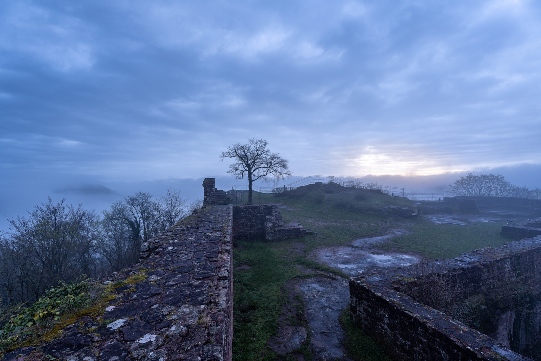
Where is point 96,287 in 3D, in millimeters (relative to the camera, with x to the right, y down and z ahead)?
(-2439, 1504, 3010)

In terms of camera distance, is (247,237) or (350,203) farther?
(350,203)

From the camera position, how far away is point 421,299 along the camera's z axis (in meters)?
5.11

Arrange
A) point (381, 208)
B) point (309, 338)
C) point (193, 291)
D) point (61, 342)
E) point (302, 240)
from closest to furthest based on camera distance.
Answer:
point (61, 342) < point (193, 291) < point (309, 338) < point (302, 240) < point (381, 208)

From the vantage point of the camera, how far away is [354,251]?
11.1 m

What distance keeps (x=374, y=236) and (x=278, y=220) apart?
6.40m

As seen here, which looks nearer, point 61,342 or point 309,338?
point 61,342

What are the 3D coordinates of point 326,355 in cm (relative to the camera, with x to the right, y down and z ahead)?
(115, 362, 445)

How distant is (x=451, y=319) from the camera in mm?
3779

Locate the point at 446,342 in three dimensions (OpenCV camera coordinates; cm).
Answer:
(270, 247, 328)

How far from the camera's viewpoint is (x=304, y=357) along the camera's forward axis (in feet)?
14.4

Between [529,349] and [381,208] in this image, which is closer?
[529,349]

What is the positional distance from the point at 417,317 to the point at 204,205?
14.0 metres

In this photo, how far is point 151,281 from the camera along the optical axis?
341 cm

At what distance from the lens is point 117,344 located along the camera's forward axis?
2076 mm

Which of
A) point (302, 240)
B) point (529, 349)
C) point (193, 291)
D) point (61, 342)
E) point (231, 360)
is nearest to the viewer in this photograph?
point (61, 342)

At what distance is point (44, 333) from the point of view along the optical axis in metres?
2.21

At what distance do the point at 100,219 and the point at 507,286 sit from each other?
29774 mm

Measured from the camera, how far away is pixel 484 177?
33625mm

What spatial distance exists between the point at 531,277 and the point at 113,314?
41.9 feet

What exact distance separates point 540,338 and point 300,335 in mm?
8225

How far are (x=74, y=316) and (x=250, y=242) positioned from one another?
1093 centimetres

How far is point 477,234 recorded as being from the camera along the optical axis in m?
14.5
